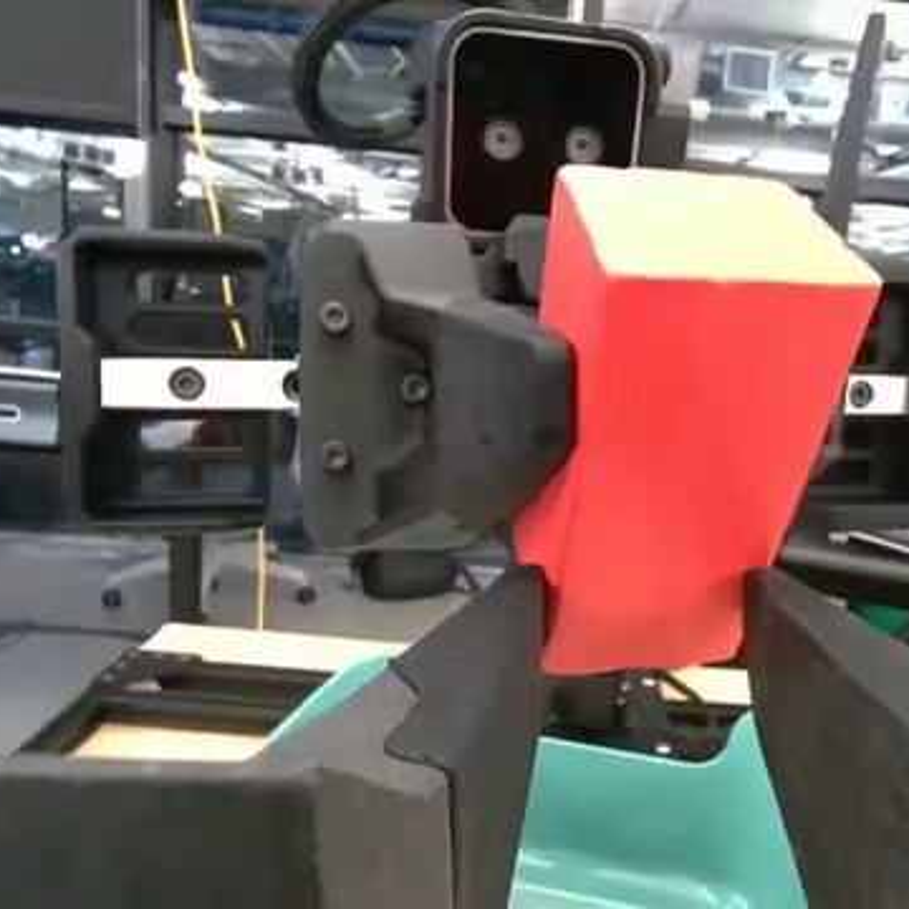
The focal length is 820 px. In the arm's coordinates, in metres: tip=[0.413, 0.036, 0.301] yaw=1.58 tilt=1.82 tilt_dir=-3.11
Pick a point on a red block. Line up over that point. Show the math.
Red block: pixel (708, 289)
Going straight down, the gripper lands at: (648, 604)
Error right in the picture: about 0.001 m
Error up in the picture: about -0.022 m, ignoring height (the point only appears above the landing spot because of the viewpoint)
Picture right, in the arm's axes = (cos(yaw), sin(yaw)) = (cos(1.58), sin(1.58)) = (-0.009, 1.000)
Picture up, in the arm's axes = (-sin(yaw), cos(yaw)) = (-1.000, -0.009)
Move = error right * picture right + error up * picture up = 0.001 * (-0.009, 1.000) + (-0.022) * (-1.000, -0.009) = (0.022, 0.001) m
Target = tip + move = (0.413, 0.036) + (0.022, 0.001) = (0.435, 0.037) m
Length of the move = sqrt(0.022^2 + 0.001^2) = 0.022 m
Lined up before the move (within 0.02 m)? 0.022 >= 0.02, so no
